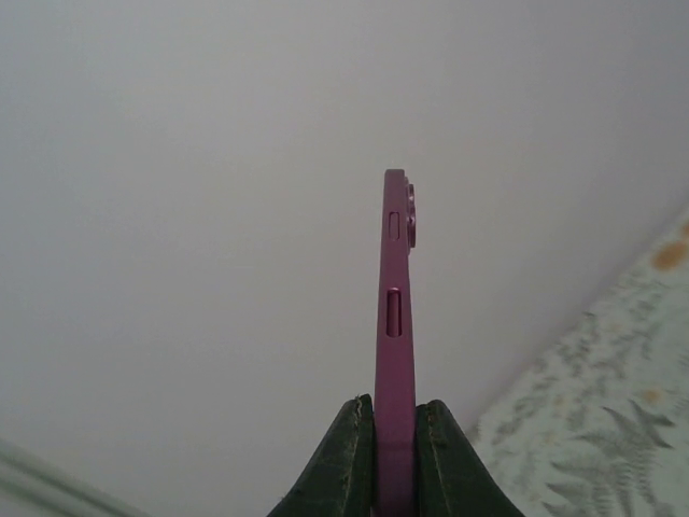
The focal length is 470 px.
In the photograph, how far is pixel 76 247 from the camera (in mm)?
468

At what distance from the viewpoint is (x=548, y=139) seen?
46.3 centimetres

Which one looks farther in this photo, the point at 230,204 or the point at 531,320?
the point at 531,320

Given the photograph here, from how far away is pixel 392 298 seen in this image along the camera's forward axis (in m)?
0.101

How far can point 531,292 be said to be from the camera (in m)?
0.515

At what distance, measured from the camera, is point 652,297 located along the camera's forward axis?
44.7cm

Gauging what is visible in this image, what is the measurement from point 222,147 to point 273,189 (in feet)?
0.200

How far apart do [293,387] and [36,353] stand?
0.872 feet

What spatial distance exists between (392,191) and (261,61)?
0.339 meters

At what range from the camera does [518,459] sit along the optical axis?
0.462 m

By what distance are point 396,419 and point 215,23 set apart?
0.423 meters

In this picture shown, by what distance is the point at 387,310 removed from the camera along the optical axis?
0.098 meters

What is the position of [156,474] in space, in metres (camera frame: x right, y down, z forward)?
(-0.222, 0.257, 0.573)

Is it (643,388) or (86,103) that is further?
(86,103)

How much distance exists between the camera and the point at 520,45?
0.435 m

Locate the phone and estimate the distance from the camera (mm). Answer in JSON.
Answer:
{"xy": [395, 324], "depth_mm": 95}

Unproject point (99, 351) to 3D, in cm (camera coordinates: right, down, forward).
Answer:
(-25.5, 9.8, 51.0)

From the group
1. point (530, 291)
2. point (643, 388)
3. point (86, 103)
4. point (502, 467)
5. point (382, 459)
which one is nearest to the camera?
point (382, 459)
